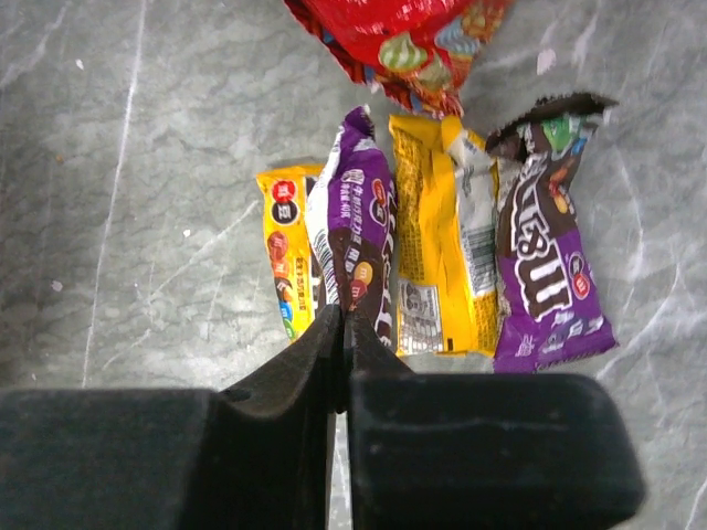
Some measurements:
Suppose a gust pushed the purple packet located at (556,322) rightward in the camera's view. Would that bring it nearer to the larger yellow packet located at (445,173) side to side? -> no
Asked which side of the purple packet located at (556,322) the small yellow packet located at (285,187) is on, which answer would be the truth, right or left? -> left
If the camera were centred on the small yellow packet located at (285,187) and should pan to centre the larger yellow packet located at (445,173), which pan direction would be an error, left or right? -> left
